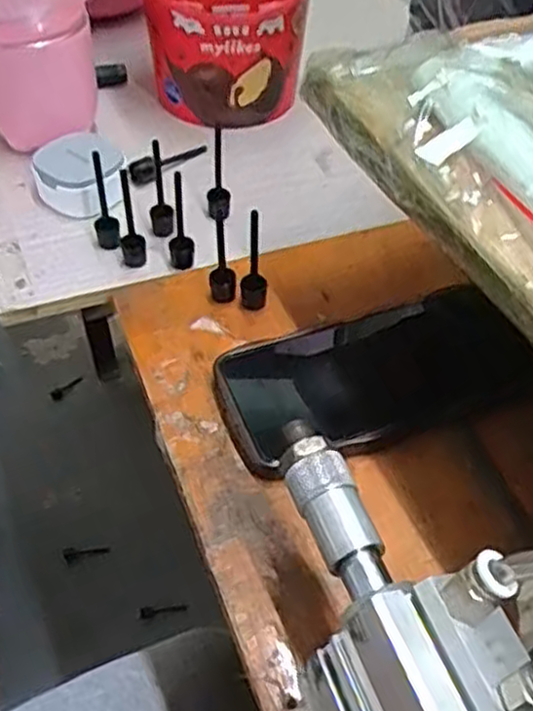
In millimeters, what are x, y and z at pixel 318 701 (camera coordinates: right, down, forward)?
(16, 110, 237)

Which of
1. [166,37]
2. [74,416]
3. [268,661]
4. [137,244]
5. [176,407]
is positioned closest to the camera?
[268,661]

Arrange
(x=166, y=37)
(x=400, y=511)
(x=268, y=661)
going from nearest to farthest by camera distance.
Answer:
1. (x=268, y=661)
2. (x=400, y=511)
3. (x=166, y=37)

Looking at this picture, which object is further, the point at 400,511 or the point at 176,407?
the point at 176,407

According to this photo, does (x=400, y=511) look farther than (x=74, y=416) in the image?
No

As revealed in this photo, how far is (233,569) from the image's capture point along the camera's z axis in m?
0.328

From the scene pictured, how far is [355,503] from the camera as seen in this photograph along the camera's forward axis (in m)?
0.271

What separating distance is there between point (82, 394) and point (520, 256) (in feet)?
3.587

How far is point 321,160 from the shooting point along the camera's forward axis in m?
0.537

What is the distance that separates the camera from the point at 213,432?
378mm

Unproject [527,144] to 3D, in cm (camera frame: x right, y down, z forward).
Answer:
(9.8, -7.9, 28.5)

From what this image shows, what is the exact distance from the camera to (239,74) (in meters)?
0.528

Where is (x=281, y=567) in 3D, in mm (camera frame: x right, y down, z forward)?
(6, 93, 329)

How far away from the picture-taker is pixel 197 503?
13.75 inches

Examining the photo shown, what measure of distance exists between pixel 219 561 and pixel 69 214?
0.261m

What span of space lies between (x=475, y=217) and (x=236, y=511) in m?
0.167

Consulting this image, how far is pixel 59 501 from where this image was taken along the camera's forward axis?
44.55 inches

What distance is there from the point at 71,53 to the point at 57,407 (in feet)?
2.761

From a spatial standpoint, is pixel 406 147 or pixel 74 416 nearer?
pixel 406 147

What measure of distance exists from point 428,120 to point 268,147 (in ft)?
0.820

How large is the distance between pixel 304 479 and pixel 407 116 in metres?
0.156

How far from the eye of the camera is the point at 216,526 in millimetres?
341

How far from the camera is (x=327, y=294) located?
44.3 centimetres
